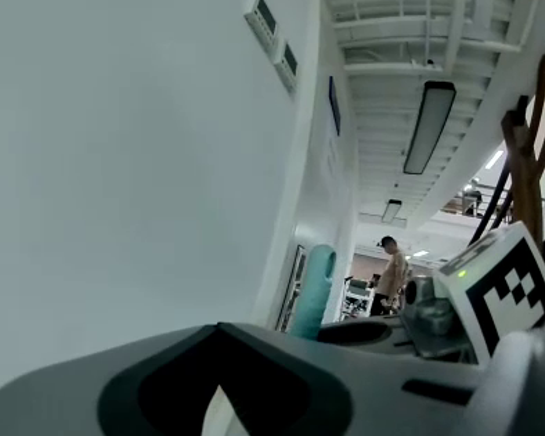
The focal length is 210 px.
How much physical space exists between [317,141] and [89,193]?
0.644m

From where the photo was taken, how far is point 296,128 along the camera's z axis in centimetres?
48.0

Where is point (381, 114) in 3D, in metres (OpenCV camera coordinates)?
(1.095, -0.990, 1.915)

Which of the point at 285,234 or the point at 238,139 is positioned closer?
the point at 238,139

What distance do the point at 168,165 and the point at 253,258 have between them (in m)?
0.240

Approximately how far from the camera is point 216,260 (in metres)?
0.274

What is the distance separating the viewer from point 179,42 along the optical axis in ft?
0.546

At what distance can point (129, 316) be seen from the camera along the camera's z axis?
6.15 inches

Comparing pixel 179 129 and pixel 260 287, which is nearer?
pixel 179 129

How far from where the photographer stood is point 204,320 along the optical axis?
267 mm

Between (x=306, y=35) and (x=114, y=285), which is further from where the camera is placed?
(x=306, y=35)

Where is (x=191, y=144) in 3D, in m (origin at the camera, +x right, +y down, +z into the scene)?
(-0.084, -0.081, 0.206)

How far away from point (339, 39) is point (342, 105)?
0.423 meters

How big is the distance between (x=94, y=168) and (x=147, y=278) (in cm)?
11.5

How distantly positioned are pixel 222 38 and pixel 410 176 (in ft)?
11.100

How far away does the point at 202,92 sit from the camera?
0.209m

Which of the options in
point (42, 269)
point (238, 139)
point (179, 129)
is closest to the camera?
point (42, 269)

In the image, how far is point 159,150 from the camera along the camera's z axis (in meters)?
0.170

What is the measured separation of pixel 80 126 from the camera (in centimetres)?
10.1

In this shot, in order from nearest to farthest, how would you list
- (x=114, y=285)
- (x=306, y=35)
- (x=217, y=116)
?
1. (x=114, y=285)
2. (x=217, y=116)
3. (x=306, y=35)

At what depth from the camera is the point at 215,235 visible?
10.42 inches

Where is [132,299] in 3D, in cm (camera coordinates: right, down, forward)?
(-12.8, 7.9, 15.9)

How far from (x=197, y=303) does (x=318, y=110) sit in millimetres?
660
